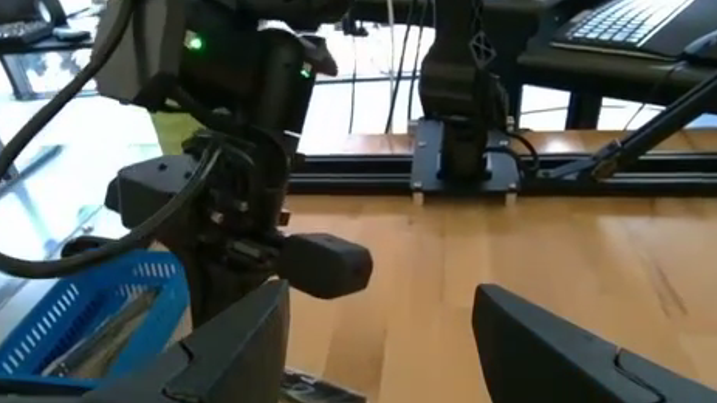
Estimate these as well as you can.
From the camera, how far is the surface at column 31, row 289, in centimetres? 184.9 centimetres from the camera.
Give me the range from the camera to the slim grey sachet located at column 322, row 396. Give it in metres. Maybe 0.385 metres.
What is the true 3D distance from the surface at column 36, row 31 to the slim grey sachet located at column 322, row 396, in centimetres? 204.7 centimetres
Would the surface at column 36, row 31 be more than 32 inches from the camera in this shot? yes
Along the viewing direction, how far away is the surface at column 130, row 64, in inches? Its depth is about 9.4 inches.
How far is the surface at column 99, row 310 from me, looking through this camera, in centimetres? Approximately 47.8 centimetres.
